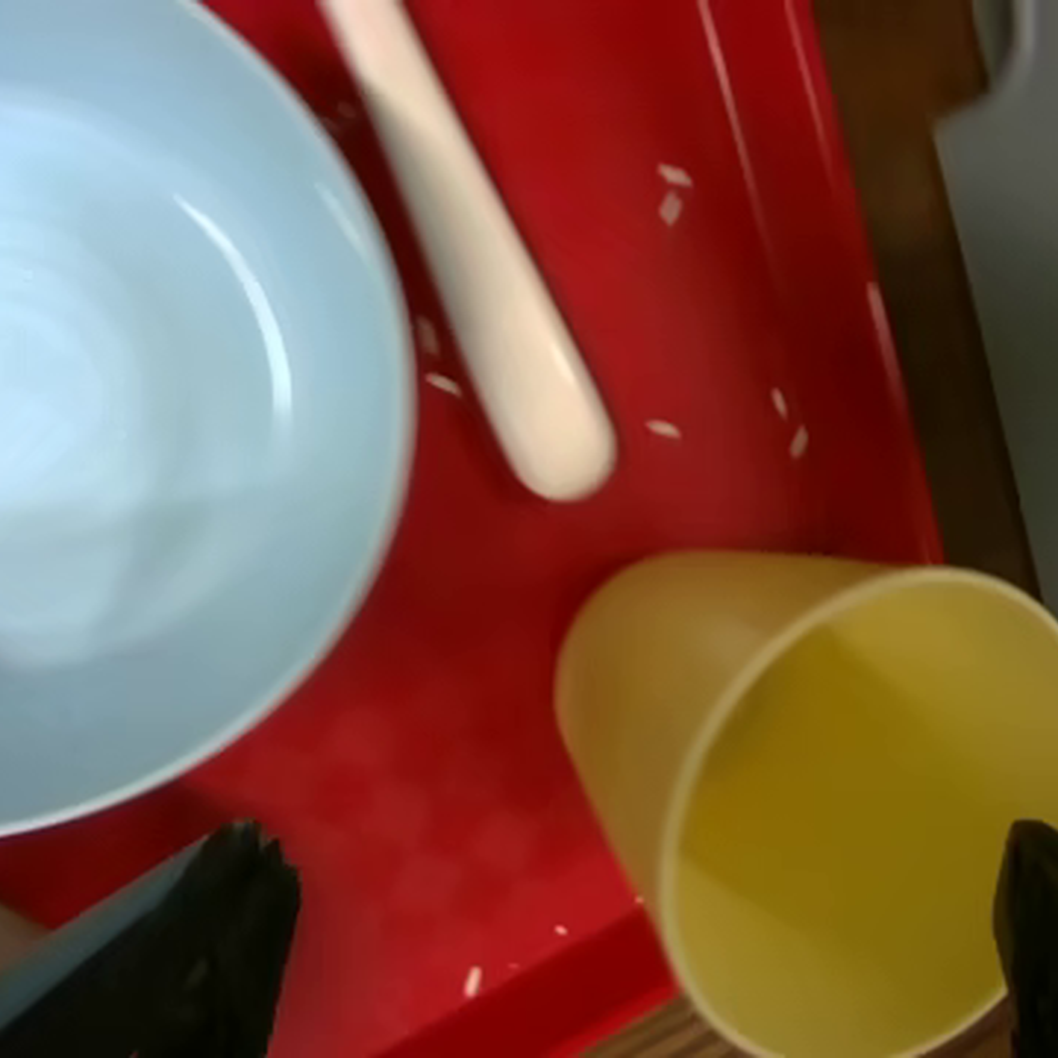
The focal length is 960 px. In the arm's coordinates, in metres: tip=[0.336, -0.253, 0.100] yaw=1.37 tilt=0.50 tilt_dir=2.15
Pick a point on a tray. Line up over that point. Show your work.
Tray: at (404, 768)
Going straight down, the gripper lands at: (449, 642)
Offset right in the picture ≈ -0.009 m
Offset up in the picture ≈ -0.025 m
Picture right, in the arm's axes = (cos(yaw), sin(yaw)) = (cos(1.37), sin(1.37)) = (0.199, 0.980)
Picture up, in the arm's axes = (-sin(yaw), cos(yaw)) = (-0.980, 0.199)
Move = offset right × picture right + offset up × picture up = -0.009 × (0.199, 0.980) + (-0.025) × (-0.980, 0.199) = (0.023, -0.014) m
Goal = tip + move = (0.336, -0.253) + (0.023, -0.014) = (0.359, -0.267) m
Distance to move = √(0.023² + (-0.014)²) = 0.027 m
Lined up before the move (within 0.02 m)? 0.027 ≥ 0.02, so no
